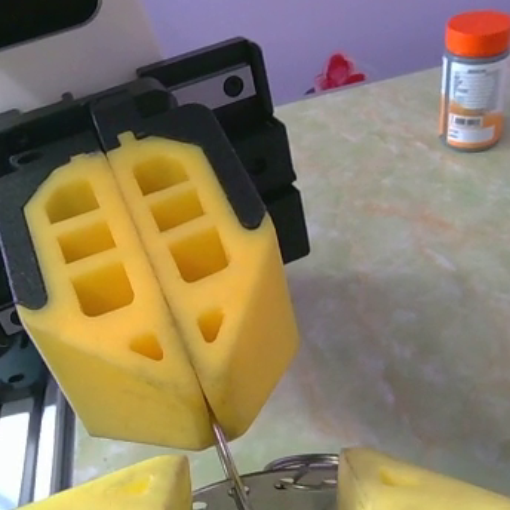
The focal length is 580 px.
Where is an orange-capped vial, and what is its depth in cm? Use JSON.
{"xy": [481, 33], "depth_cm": 45.1}
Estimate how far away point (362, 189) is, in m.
0.50
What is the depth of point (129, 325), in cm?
10.0
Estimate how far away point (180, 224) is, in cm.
11.8
